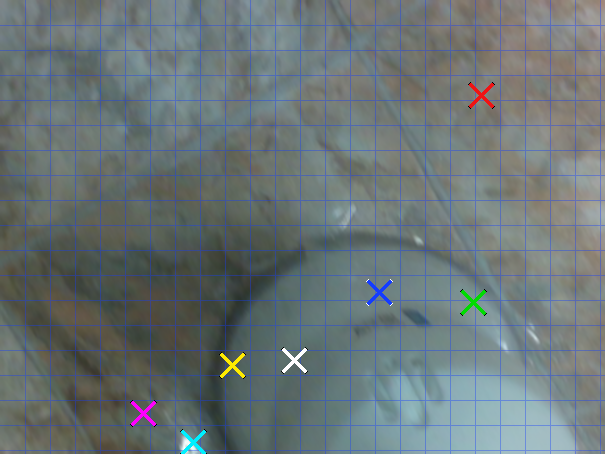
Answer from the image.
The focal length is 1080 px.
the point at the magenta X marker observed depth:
19 inches
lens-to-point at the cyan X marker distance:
19 inches
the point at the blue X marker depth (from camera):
17 inches
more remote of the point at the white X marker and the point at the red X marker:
The point at the red X marker
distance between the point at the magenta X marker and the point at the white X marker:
4 inches
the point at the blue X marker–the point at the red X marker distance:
4 inches
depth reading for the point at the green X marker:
18 inches
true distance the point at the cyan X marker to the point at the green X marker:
6 inches
